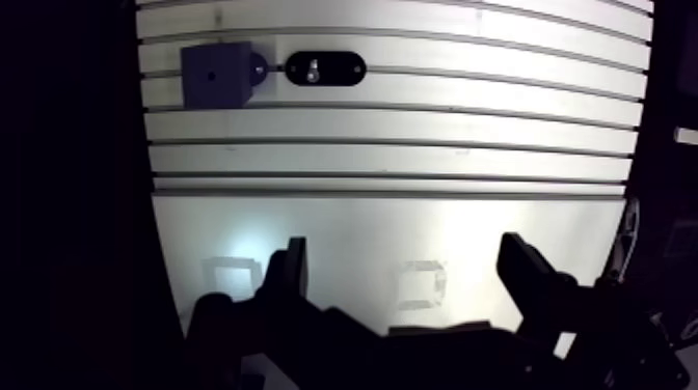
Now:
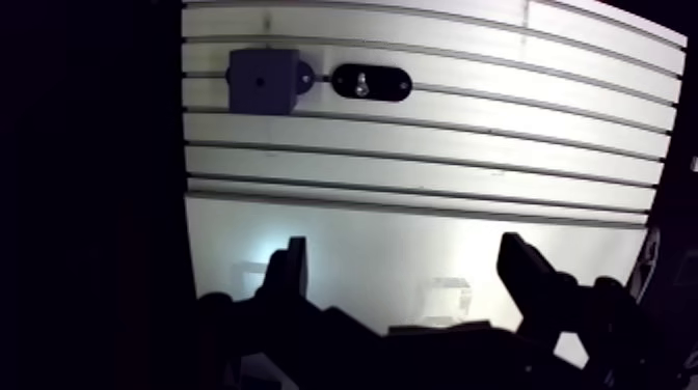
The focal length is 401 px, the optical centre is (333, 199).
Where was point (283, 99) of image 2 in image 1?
[235, 91]
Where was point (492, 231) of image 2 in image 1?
[464, 211]
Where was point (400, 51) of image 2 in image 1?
[352, 35]
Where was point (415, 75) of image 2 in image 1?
[369, 57]
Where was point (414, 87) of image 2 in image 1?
[369, 70]
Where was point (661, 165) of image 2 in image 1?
[635, 134]
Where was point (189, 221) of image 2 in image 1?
[158, 220]
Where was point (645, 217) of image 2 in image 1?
[622, 188]
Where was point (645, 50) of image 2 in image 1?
[610, 17]
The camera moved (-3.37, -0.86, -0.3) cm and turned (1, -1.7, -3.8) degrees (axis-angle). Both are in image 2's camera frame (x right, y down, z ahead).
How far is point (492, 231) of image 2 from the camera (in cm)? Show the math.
Same point in image 1: (464, 211)
Lens distortion: too large to triangulate
Depth by eye ≈ 57.2 cm
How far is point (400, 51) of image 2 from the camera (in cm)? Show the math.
Same point in image 1: (352, 35)
Lens distortion: too large to triangulate
Depth by eye ≈ 49.1 cm
